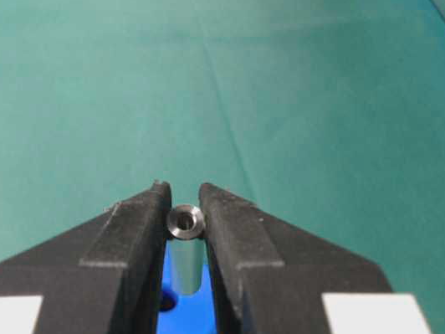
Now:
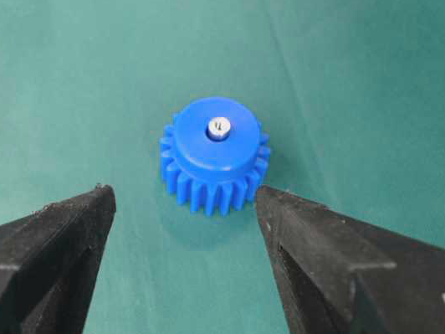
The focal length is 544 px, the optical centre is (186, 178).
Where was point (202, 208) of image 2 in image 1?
out of view
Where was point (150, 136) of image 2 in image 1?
hidden
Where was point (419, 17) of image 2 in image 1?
[398, 113]
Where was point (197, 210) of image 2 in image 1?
out of view
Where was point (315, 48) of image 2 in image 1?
[282, 156]
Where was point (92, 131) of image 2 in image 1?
hidden
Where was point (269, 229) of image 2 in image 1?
on the gripper
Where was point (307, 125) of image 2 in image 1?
hidden
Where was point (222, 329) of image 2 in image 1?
out of view
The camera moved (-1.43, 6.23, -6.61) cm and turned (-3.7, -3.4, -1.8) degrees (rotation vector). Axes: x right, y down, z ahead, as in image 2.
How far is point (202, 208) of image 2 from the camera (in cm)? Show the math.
Match in image 1: out of view, so can't triangulate
Depth by eye ≈ 33.0 cm
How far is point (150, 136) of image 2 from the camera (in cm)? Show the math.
Match in image 1: hidden, so can't triangulate
Depth by eye ≈ 35.4 cm
